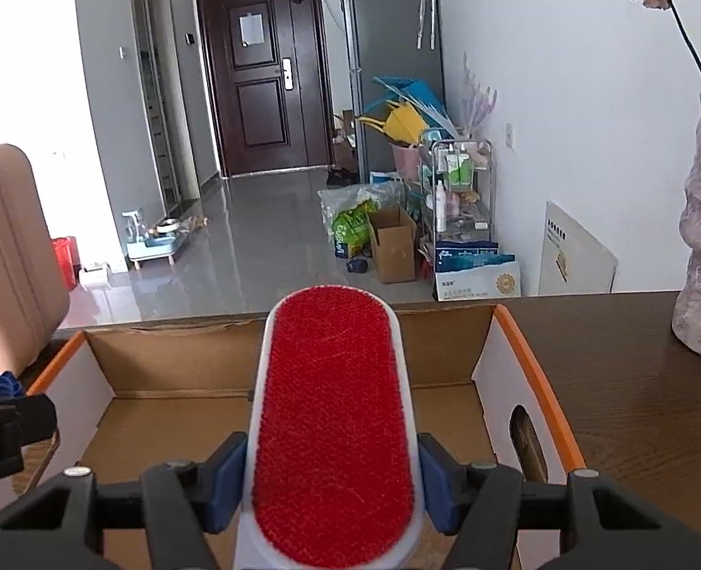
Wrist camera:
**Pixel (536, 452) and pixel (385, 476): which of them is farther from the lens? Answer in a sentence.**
Of pixel (536, 452) and pixel (385, 476), the camera is farther from pixel (536, 452).

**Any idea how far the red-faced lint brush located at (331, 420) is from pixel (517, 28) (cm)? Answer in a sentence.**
In the real scene, the red-faced lint brush located at (331, 420) and pixel (517, 28) are separated by 163.2 cm, point to point.

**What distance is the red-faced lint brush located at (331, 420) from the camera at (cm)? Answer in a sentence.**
Judging by eye, the red-faced lint brush located at (331, 420) is 13.0 cm from the camera.

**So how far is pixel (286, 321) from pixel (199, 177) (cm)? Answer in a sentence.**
Going straight from pixel (286, 321) to pixel (199, 177) covers 409.9 cm.

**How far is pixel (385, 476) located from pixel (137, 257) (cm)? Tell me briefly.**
Straight-line distance, pixel (385, 476) to pixel (137, 257): 286.7 cm.

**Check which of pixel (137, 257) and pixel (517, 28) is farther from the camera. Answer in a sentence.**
As for pixel (137, 257) and pixel (517, 28), the farther away is pixel (137, 257).

